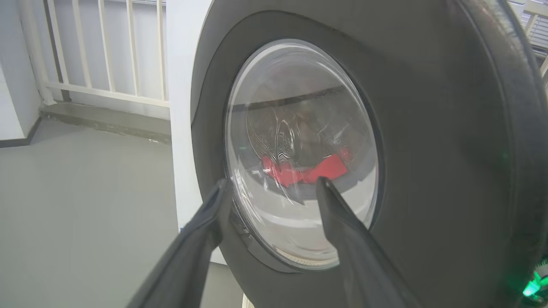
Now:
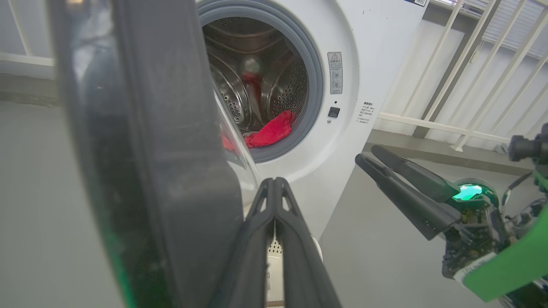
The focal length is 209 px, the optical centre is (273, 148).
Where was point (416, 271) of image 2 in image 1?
out of view
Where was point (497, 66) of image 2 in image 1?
out of view
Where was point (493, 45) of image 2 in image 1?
out of view
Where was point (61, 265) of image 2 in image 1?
[114, 280]
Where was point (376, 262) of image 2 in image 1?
out of view
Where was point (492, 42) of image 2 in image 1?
out of view
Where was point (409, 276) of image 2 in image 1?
out of view
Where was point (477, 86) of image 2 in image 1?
out of view
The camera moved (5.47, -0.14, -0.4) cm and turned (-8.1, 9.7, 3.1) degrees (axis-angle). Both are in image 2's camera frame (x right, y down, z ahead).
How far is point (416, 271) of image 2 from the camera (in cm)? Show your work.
Match in image 1: out of view, so can't triangulate
Depth by eye ≈ 64.6 cm
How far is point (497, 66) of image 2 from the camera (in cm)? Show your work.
Match in image 1: out of view, so can't triangulate
Depth by eye ≈ 112.9 cm
